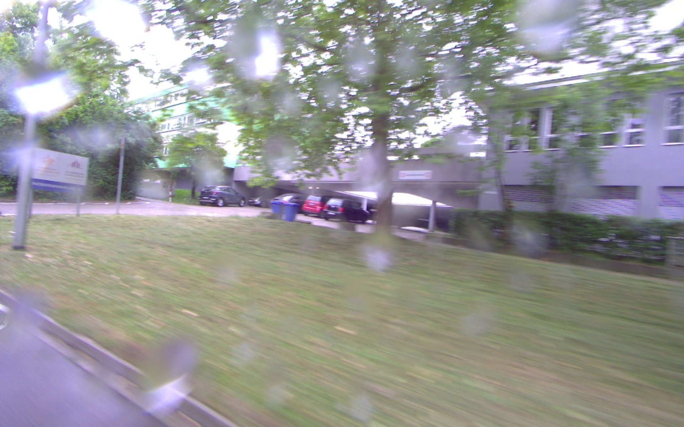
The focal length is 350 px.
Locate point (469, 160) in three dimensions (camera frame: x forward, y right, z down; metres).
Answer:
(15.51, 5.56, -2.66)

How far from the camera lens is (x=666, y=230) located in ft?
40.0

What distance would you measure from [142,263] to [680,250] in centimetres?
1597

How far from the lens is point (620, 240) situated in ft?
48.6

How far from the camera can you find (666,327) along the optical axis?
5301mm

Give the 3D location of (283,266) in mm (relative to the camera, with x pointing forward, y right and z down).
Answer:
(7287, -1244, 868)

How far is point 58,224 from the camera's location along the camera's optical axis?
10.3 metres

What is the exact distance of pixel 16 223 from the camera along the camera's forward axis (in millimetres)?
10029

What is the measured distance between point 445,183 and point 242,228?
39.9ft

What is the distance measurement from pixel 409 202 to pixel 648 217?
24.5m

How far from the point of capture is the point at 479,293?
253 inches

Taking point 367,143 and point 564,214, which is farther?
point 564,214

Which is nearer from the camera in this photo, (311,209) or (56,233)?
(56,233)

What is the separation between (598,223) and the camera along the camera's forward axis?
43.0 feet

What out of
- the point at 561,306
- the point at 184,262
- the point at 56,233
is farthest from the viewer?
the point at 56,233

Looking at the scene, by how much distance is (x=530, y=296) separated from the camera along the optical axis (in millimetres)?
6448

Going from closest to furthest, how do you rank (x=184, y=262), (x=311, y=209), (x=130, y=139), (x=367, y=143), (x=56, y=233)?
(x=184, y=262) → (x=367, y=143) → (x=56, y=233) → (x=130, y=139) → (x=311, y=209)

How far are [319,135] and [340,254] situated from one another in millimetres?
3101

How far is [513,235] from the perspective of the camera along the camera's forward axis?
49.2ft

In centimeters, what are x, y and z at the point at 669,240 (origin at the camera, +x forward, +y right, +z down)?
(1212, 1123, 57)

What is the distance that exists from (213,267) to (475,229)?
12282 mm

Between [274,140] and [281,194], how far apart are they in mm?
25386

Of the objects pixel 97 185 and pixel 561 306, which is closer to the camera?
pixel 561 306
